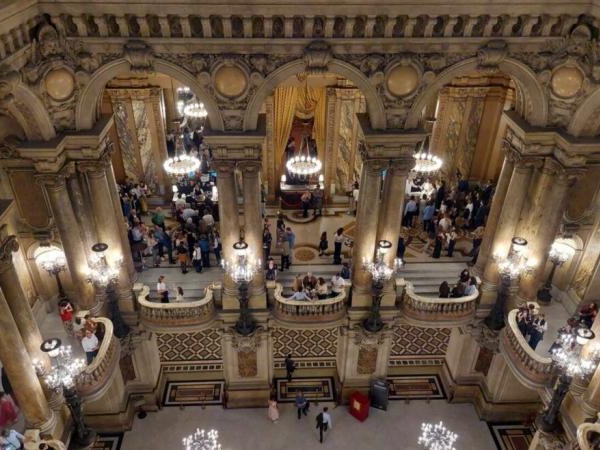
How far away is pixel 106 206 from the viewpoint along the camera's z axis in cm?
1152

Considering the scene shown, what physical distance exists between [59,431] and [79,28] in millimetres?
7636

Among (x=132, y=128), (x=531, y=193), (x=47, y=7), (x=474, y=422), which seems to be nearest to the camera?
(x=47, y=7)

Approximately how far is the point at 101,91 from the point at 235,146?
9.11ft

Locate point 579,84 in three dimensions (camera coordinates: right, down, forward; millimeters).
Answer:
(5219, -2624, 10176)

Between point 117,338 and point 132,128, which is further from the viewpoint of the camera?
point 132,128

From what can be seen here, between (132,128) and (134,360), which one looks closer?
(134,360)

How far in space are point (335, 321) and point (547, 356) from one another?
15.5 feet

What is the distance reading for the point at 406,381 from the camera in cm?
1489

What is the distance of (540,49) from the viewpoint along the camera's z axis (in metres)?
10.2

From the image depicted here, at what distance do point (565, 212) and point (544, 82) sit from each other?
375 cm

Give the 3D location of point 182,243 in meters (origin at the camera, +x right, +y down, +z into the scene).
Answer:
(-3.07, 0.48, 14.13)

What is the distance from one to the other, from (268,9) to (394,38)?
2352mm

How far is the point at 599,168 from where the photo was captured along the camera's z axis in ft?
40.1

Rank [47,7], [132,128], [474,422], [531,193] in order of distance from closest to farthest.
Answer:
[47,7] < [531,193] < [474,422] < [132,128]

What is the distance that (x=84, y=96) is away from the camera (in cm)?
1021

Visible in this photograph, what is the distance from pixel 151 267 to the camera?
1450cm

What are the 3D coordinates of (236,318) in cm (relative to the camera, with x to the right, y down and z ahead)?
(-149, 220, 1270)

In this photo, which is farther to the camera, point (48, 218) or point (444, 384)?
point (444, 384)

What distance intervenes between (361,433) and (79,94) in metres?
10.1

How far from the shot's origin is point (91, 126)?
34.7 ft

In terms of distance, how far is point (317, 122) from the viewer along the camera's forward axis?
1740 centimetres

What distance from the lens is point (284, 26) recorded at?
31.4 ft
